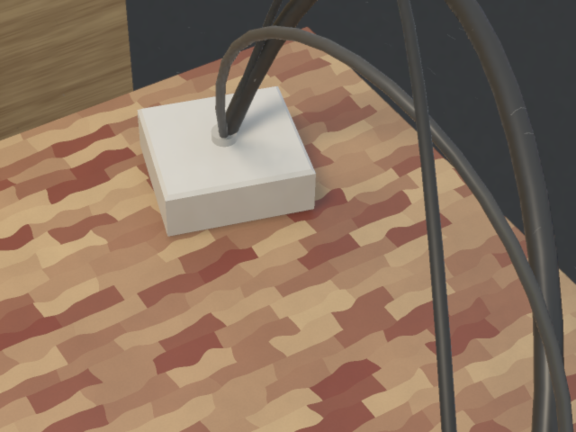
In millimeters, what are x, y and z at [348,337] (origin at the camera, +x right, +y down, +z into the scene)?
(30, 59, 621)

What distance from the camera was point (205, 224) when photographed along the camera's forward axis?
2.182 feet

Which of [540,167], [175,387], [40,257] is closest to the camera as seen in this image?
[540,167]

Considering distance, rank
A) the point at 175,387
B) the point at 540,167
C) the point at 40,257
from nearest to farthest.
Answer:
the point at 540,167 → the point at 175,387 → the point at 40,257

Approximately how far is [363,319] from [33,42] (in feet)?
1.771

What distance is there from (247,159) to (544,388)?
27.6 centimetres

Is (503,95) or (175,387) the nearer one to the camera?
(503,95)

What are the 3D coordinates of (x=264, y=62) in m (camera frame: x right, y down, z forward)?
(-0.012, -0.078, 0.651)

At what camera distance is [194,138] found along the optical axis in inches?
26.61

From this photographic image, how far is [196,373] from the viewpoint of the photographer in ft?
1.982

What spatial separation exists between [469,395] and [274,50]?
19.7 centimetres

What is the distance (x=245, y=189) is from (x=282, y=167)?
0.90 inches

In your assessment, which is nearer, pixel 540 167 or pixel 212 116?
pixel 540 167

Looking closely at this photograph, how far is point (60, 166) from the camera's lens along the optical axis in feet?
2.304

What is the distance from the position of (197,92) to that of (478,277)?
0.207 m

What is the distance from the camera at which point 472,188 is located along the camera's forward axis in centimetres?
41.0

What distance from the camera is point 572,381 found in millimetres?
605

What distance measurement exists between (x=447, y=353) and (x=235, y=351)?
279mm

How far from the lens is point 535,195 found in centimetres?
45.3

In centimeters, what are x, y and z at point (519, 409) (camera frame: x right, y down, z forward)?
(10.7, 9.0, 59.3)

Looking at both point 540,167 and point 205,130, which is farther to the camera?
point 205,130

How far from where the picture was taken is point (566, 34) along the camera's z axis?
2.204 metres

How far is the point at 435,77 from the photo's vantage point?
2115 mm
